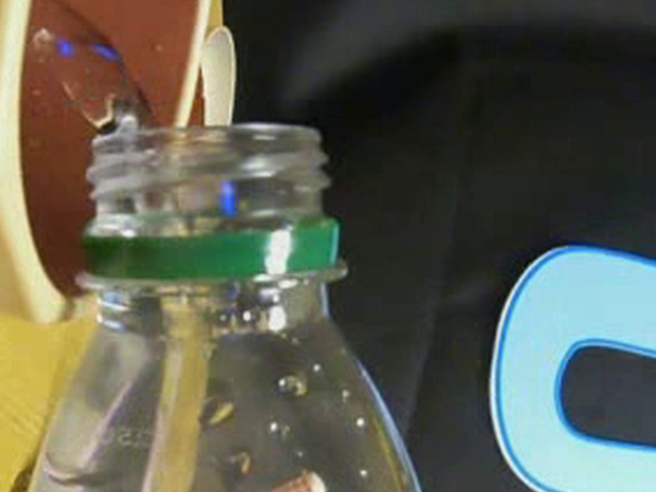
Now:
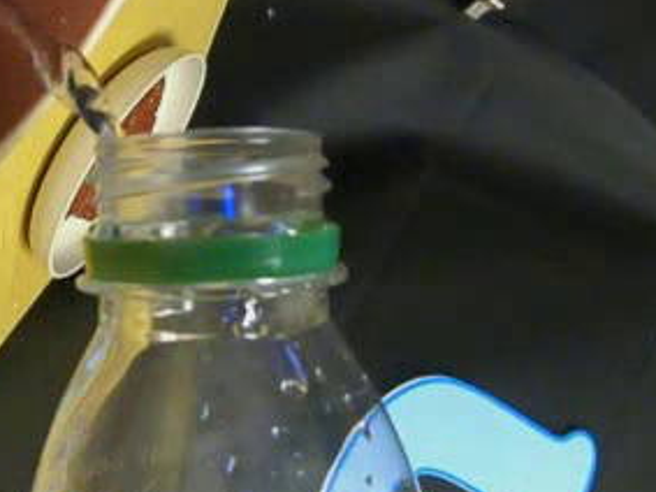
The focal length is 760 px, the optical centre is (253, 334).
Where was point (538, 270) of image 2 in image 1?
[614, 120]
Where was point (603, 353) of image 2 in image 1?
out of view
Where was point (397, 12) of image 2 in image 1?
out of view
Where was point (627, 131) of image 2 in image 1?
out of view
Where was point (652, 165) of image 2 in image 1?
out of view
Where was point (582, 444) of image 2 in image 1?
out of view
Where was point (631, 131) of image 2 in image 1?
out of view
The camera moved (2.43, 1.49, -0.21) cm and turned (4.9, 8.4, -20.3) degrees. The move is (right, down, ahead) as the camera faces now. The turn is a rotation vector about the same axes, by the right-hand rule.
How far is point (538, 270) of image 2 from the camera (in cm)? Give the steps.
In image 1: (614, 120)
Lens distortion: too large to triangulate
Depth by eye: about 90.9 cm
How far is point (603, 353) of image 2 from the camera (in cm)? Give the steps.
In image 1: out of view, so can't triangulate
Depth by eye: about 89.3 cm
